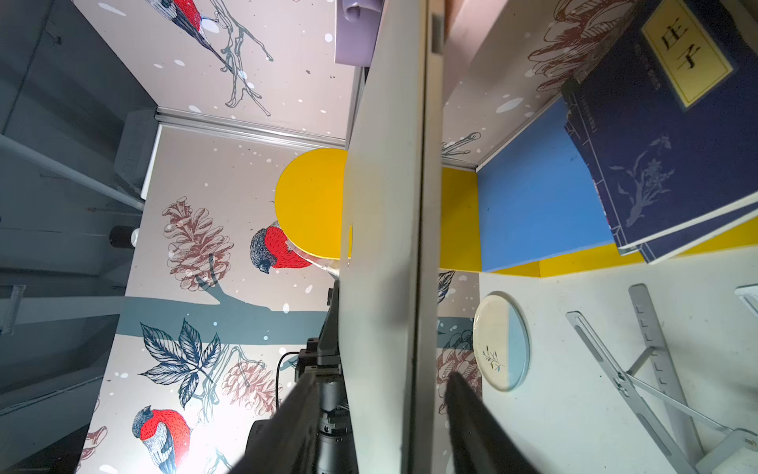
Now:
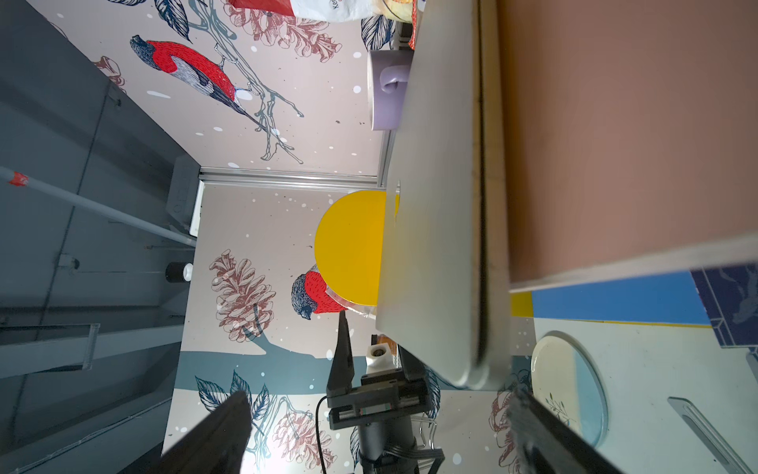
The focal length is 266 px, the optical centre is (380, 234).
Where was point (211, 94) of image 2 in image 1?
[173, 19]
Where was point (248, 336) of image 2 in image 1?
[201, 285]
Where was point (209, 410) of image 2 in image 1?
[154, 357]
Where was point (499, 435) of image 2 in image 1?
[441, 387]
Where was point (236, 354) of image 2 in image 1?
[187, 303]
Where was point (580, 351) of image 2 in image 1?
[514, 305]
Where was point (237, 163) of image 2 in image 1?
[199, 107]
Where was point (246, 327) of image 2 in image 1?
[200, 277]
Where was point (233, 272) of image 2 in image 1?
[188, 220]
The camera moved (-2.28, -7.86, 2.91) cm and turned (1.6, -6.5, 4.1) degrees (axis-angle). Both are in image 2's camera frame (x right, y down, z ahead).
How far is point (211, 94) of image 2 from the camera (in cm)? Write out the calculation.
In image 1: (173, 19)
Lens distortion: small, but non-square pixels can throw off triangulation
Estimated depth ≈ 52.2 cm
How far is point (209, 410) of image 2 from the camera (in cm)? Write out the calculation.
In image 1: (154, 357)
Lens distortion: small, but non-square pixels can throw off triangulation
Estimated depth ≈ 66.5 cm
